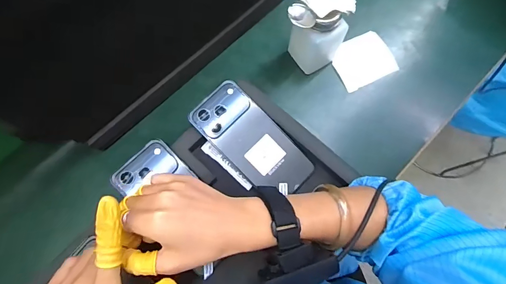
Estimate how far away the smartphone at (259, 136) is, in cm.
38.7
